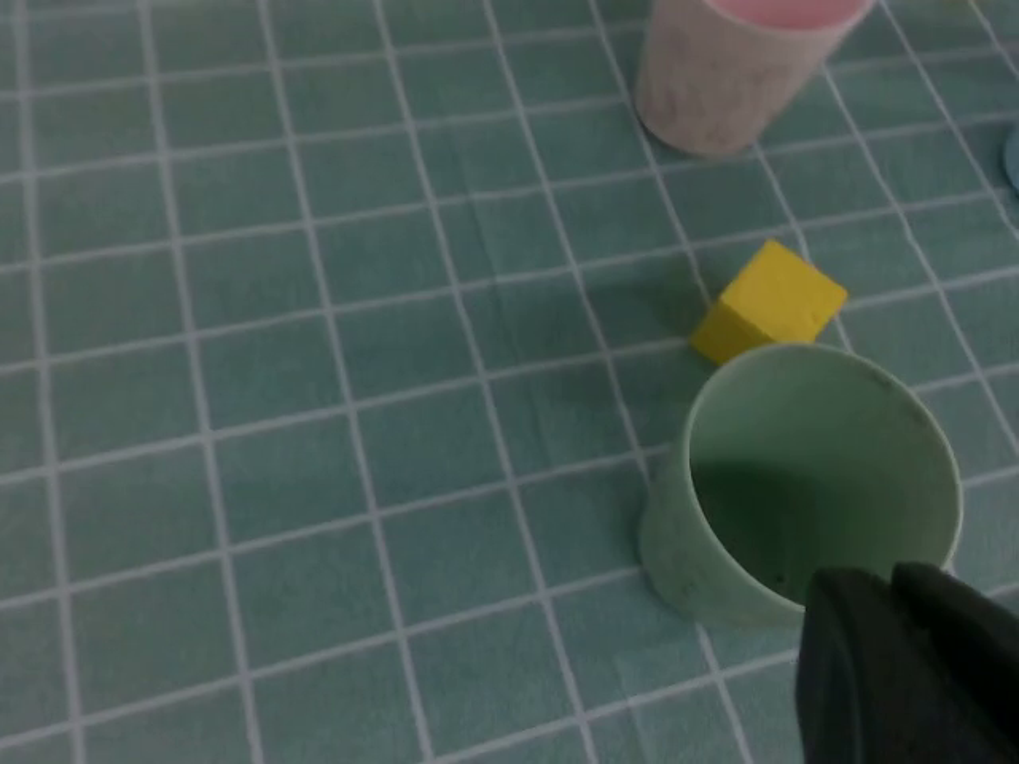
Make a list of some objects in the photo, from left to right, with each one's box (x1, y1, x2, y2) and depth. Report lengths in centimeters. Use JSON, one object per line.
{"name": "pink cup", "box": [635, 0, 874, 156], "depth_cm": 37.9}
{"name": "green cup", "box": [640, 344, 962, 626], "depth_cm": 33.4}
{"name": "yellow cube", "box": [691, 240, 847, 364], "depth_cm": 35.8}

